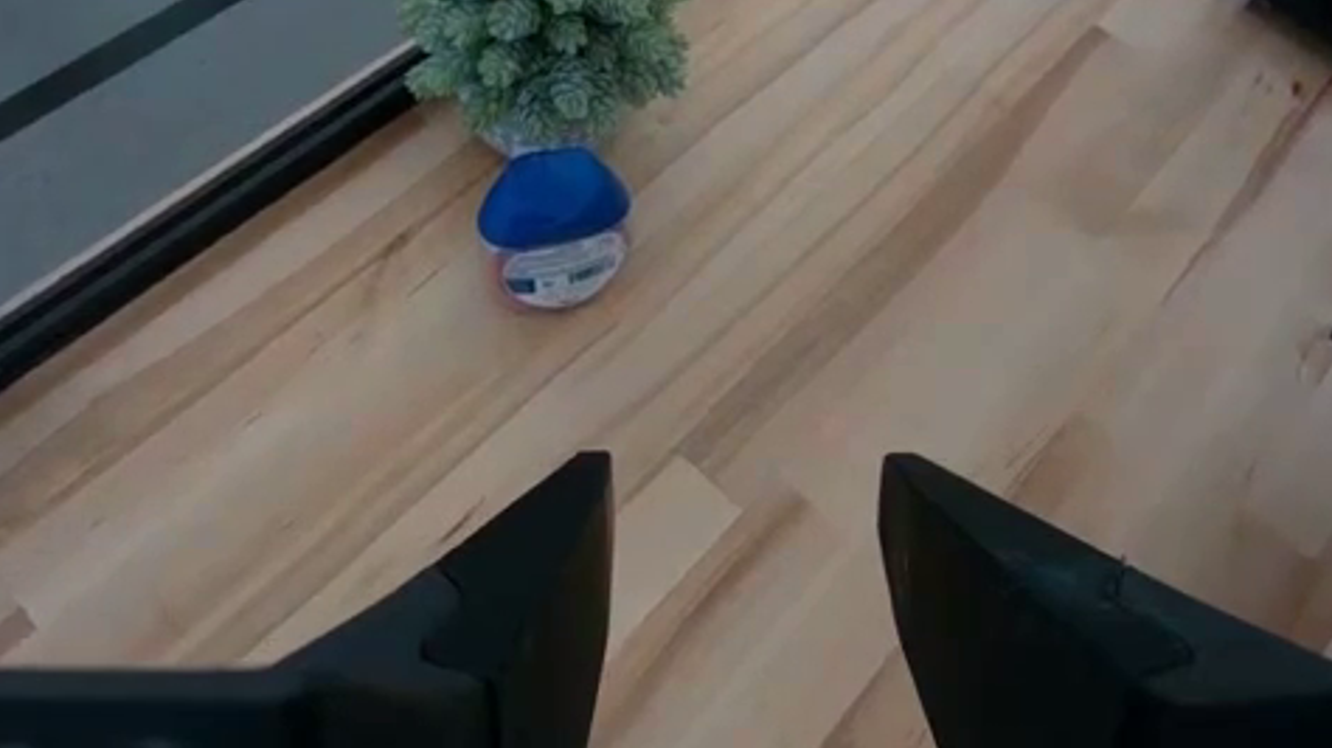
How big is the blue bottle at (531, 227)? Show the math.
True size ≈ 6.6 cm
Endpoints: (479, 227), (622, 227)
Apparent size = 622 − 479 = 143 px
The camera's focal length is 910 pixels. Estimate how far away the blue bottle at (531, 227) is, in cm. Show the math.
Distance = focal length × true size ÷ apparent size = 910 × 6.6 ÷ 143 = 42.0 cm
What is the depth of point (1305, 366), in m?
0.507
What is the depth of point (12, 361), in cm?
42.7
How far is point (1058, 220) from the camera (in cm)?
53.5
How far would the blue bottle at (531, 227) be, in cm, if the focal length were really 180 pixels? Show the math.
Distance = focal length × true size ÷ apparent size = 180 × 6.6 ÷ 143 = 8.3 cm
